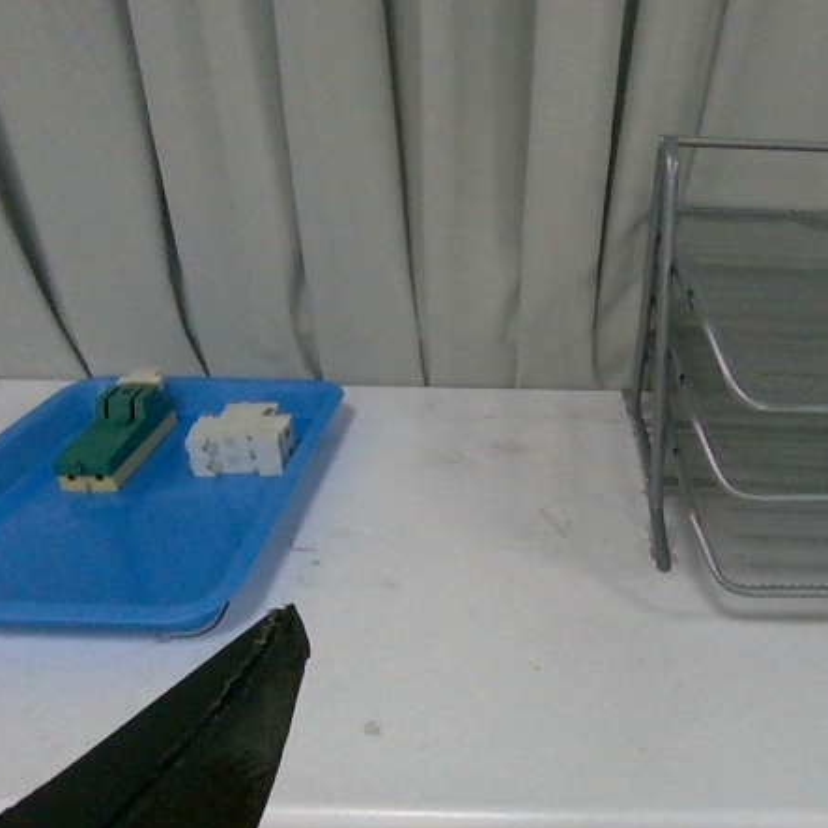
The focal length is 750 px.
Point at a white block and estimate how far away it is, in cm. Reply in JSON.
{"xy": [238, 442], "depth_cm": 60.5}
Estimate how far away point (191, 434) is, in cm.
60.6
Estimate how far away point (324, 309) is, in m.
0.687
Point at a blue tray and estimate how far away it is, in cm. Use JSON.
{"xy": [42, 559], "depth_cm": 52.0}
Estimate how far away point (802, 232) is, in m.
0.650
